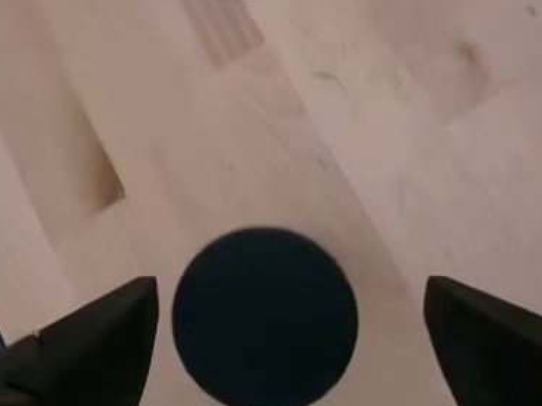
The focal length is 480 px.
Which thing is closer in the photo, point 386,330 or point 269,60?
point 386,330

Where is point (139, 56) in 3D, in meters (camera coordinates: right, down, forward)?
(-0.065, -0.073, 0.234)

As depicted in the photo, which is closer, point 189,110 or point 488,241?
point 488,241

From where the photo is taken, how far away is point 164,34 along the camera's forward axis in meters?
0.234

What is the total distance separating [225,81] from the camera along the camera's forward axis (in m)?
0.227

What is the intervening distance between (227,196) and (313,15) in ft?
0.308

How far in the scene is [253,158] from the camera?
0.221 metres

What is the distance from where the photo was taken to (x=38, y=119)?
237 mm

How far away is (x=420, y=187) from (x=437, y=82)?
4.8cm

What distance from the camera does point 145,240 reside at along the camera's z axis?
0.731 ft

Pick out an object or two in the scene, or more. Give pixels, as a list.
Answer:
- black round roll (265, 320)

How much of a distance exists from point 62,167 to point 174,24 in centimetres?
9.0

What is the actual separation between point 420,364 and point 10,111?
23.1 centimetres

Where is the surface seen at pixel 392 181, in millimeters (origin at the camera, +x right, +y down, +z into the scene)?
(53, -9, 212)

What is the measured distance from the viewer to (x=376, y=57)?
0.220 metres

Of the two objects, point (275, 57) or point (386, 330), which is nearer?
point (386, 330)

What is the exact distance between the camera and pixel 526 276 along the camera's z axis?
0.659ft

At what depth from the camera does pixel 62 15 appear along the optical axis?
9.54 inches
